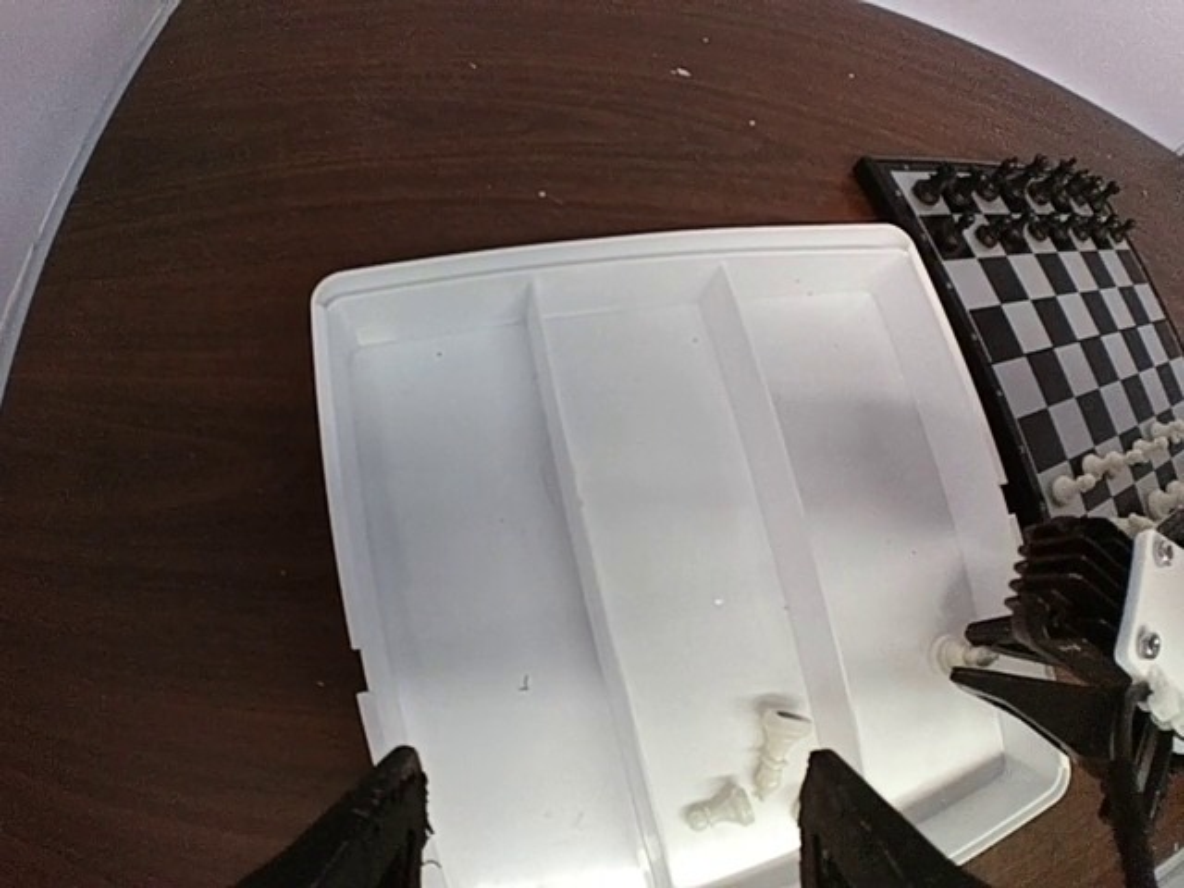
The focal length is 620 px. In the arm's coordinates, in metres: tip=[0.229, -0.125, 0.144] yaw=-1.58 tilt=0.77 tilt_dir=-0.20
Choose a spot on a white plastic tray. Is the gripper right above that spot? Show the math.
White plastic tray: at (663, 485)
Where the gripper would land: (549, 718)
Offset right in the image ≈ 0.043 m
Offset up in the image ≈ 0.091 m
Image right, in the arm's axes = (cos(yaw), sin(yaw)) = (cos(-1.58), sin(-1.58)) = (-0.009, -1.000)
Image up, in the arm's axes = (-sin(yaw), cos(yaw)) = (1.000, -0.009)
Move = offset right × image right + offset up × image up = 0.043 × (-0.009, -1.000) + 0.091 × (1.000, -0.009) = (0.091, -0.044) m
New position = tip + move = (0.229, -0.125) + (0.091, -0.044) = (0.320, -0.169) m
Distance to move = √(0.091² + (-0.044)²) = 0.101 m
Lined up (within 0.02 m)? 0.101 ≥ 0.02, so no
